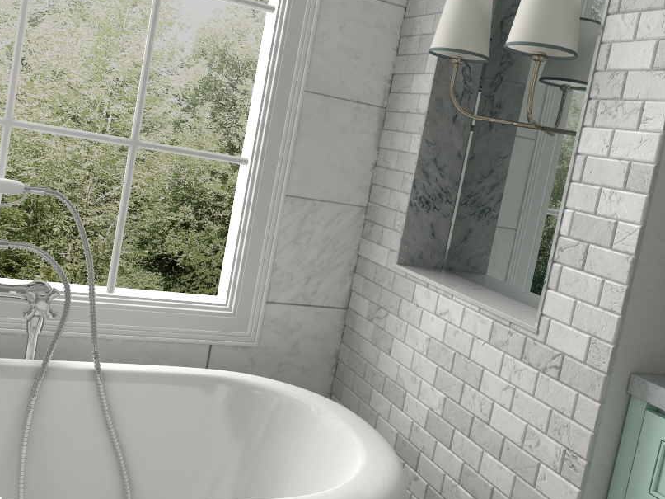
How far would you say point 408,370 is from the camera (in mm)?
2338

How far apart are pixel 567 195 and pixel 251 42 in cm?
624

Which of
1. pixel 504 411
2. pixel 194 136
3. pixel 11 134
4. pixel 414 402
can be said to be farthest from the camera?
pixel 194 136

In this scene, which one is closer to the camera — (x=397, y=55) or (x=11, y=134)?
(x=397, y=55)

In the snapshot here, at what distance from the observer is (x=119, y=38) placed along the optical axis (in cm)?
696

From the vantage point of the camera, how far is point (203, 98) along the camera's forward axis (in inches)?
292

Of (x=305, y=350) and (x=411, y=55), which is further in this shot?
(x=305, y=350)

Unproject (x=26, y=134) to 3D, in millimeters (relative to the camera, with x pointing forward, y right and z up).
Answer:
(6795, -2910, 1096)

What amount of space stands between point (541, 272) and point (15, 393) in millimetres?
1511

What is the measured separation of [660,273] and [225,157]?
1396mm

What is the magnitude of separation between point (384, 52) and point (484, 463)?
1420mm

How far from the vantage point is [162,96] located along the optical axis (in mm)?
7251

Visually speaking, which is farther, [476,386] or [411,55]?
[411,55]

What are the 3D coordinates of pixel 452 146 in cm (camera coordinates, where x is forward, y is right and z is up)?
(245, 40, 35)

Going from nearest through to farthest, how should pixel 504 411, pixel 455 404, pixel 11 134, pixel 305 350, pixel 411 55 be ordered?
pixel 504 411 < pixel 455 404 < pixel 411 55 < pixel 305 350 < pixel 11 134

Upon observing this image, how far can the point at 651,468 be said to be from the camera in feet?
5.28

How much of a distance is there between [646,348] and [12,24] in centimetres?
650

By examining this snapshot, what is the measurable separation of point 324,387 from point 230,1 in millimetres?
1425

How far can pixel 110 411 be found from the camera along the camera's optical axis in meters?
2.13

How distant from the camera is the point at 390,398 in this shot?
2414 millimetres

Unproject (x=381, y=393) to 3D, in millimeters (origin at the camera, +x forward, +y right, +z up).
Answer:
(2468, 161, -475)

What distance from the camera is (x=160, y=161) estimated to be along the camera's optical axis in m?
7.38

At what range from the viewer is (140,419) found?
85.2 inches
